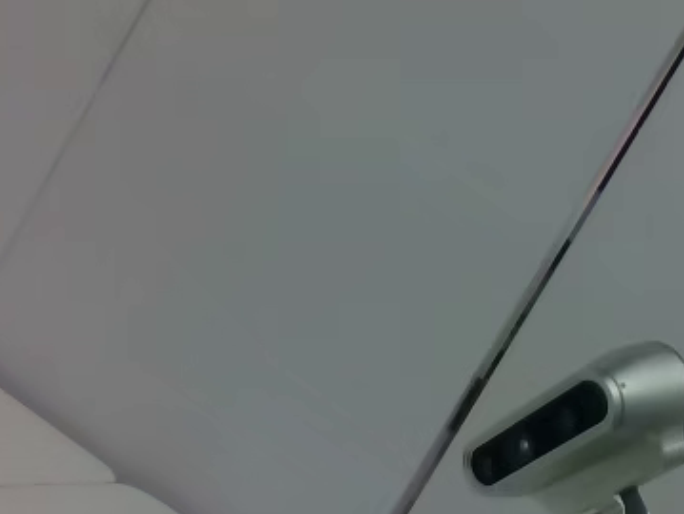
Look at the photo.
Query: Can you tell how far the spot at [69, 343] is from the camera in mm?
Result: 924
Query: Please report the distance between the lens and the spot at [616, 6]. Use mm.
Result: 838
Query: Range to the spot at [465, 48] in mm?
Result: 866
Query: How far is the spot at [448, 248] from me, looking through this camera in mm?
Result: 849
Query: how far away is the spot at [292, 158] from the camera in this shot
Use mm.
Result: 893
Query: How far back from the lens is the spot at [233, 324] in mm?
Result: 888
Query: Measure how far the spot at [616, 6] and the spot at [69, 343] are from each other. Use mm.
Result: 486
